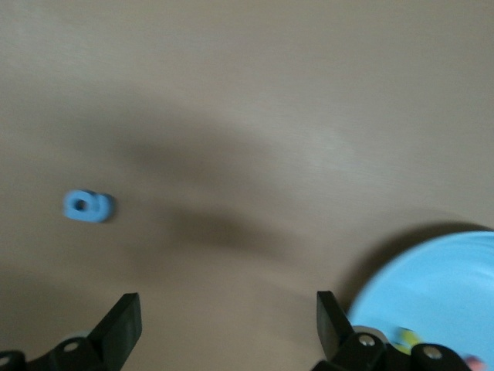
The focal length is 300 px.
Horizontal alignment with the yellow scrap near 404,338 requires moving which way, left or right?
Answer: right
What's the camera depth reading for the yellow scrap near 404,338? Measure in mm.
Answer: 238
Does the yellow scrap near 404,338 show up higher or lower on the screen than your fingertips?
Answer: lower
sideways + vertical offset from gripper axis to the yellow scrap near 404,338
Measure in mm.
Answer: right by 137, down by 70
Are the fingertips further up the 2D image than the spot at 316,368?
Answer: yes
